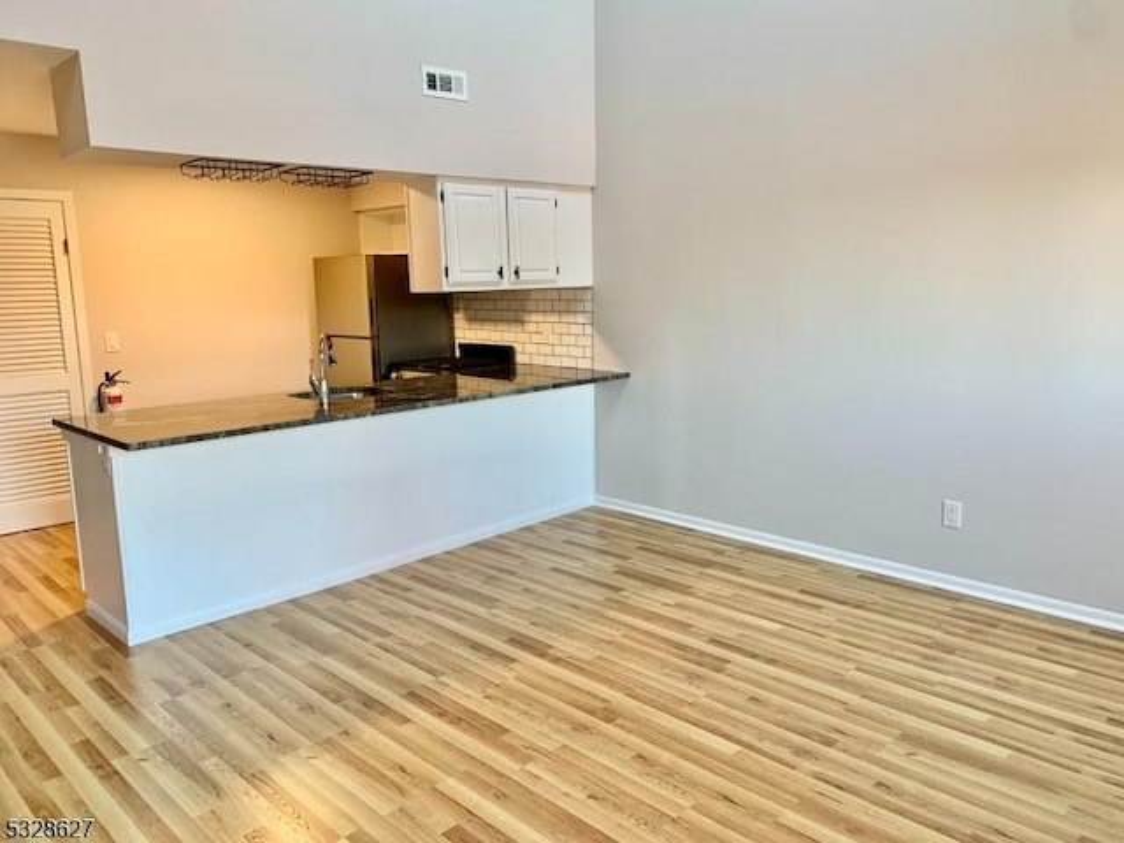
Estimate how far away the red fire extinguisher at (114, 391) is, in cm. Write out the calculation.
Edges: (116, 370), (107, 411)
Physical size ~ 26.3 cm
Size in the image = sqrt((116 - 107)**2 + (411 - 370)**2) = 42 px
Focal length ~ 820 px
Depth = focal length * physical size / size in the image = 820 * 26.3 / 42 = 513.5 cm
